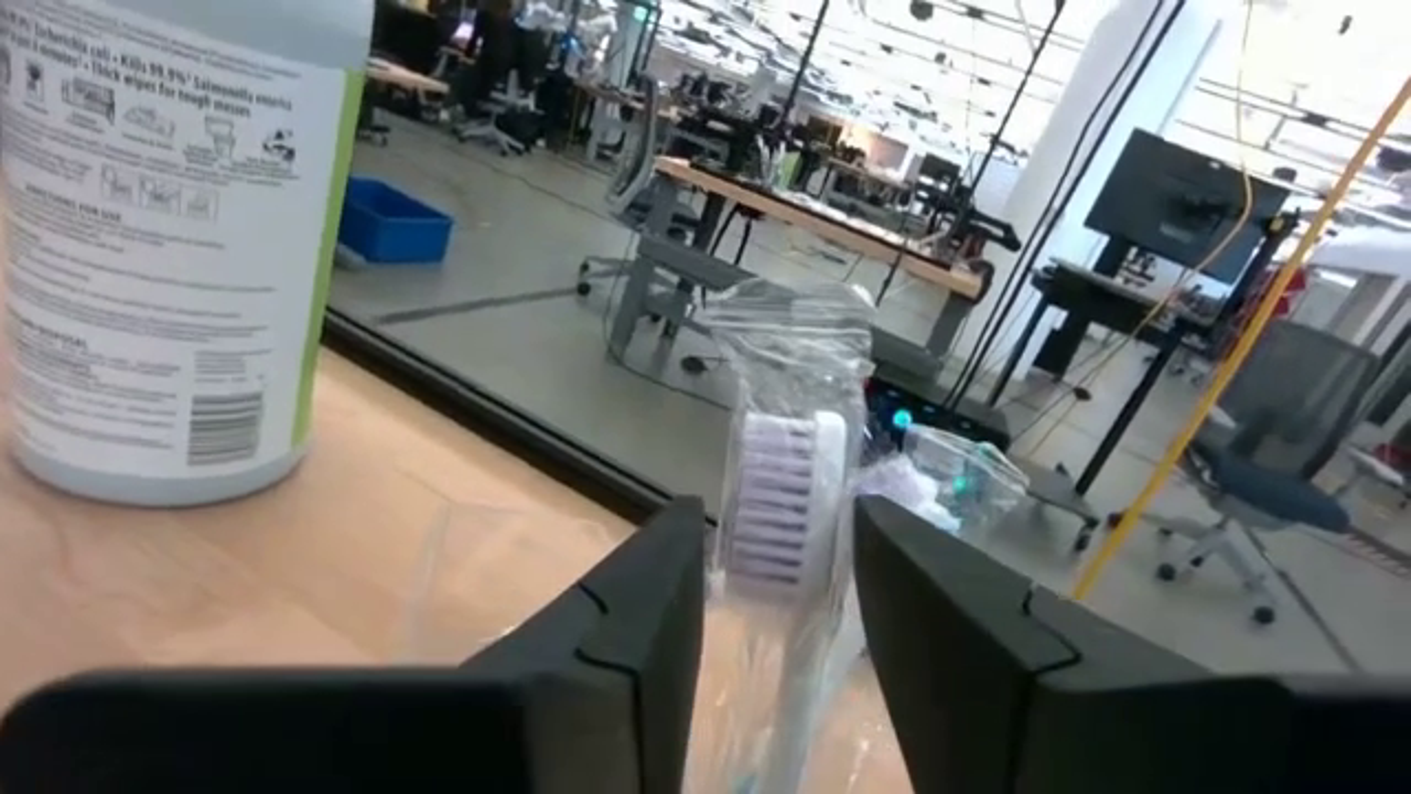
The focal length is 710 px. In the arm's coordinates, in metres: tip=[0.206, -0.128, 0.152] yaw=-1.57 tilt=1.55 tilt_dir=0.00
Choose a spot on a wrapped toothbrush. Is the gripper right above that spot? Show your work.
Wrapped toothbrush: pixel (785, 497)
Spot straight below the gripper: (773, 527)
Offset right in the picture ≈ 0.001 m
Offset up in the picture ≈ 0.004 m
Picture right, in the arm's axes = (cos(yaw), sin(yaw)) = (cos(-1.57), sin(-1.57)) = (0.001, -1.000)
Picture up, in the arm's axes = (-sin(yaw), cos(yaw)) = (1.000, 0.001)
Move = offset right × picture right + offset up × picture up = 0.001 × (0.001, -1.000) + 0.004 × (1.000, 0.001) = (0.004, -0.001) m
Goal = tip + move = (0.206, -0.128) + (0.004, -0.001) = (0.210, -0.129) m
Distance to move = √(0.004² + (-0.001)²) = 0.004 m
Lined up (within 0.02 m)? 0.004 < 0.02, so yes
